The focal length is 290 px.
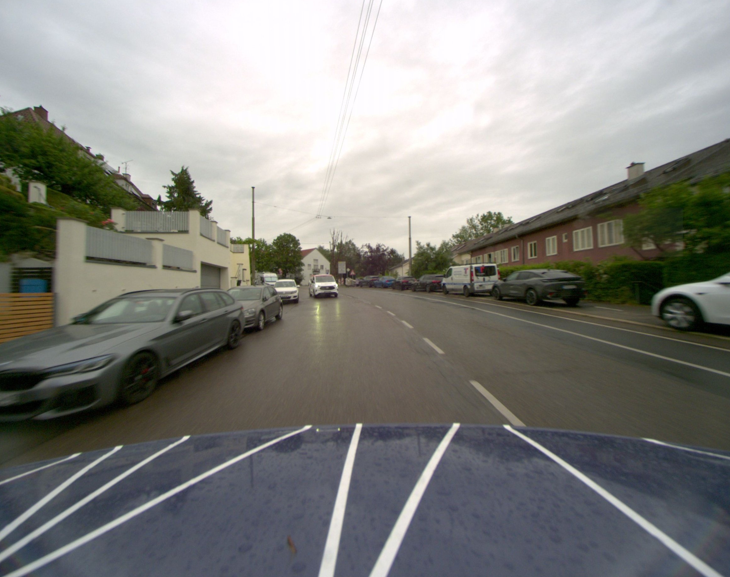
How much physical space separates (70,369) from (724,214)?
1468 centimetres

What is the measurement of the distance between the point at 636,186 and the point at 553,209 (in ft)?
34.2

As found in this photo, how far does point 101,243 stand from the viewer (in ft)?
25.4

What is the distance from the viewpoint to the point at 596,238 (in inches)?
749

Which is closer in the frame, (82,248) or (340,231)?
(82,248)

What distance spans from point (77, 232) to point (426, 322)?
9993 mm

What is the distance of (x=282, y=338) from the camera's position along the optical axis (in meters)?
8.34

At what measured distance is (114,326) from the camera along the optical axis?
17.7 feet

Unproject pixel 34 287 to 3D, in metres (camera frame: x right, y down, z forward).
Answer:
(-7.63, -0.03, 6.50)

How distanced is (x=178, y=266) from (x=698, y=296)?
15.4 m

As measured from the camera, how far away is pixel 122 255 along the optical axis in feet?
27.8

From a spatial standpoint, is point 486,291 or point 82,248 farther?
point 486,291

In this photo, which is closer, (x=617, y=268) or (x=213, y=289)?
(x=617, y=268)

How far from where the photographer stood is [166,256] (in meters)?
10.6

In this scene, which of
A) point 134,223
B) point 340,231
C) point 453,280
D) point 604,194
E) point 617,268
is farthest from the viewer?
point 340,231

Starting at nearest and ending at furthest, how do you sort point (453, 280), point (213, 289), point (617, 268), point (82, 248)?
point (82, 248), point (617, 268), point (213, 289), point (453, 280)

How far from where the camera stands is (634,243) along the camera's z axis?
53.8 ft

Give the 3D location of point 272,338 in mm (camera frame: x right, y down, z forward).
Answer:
(-2735, 1469, 8533)

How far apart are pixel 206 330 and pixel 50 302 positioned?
169 inches

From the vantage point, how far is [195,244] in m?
13.5

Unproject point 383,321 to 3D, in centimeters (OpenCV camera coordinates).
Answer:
(66, 116, 1041)

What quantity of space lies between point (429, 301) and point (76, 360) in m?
14.7

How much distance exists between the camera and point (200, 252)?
1354cm
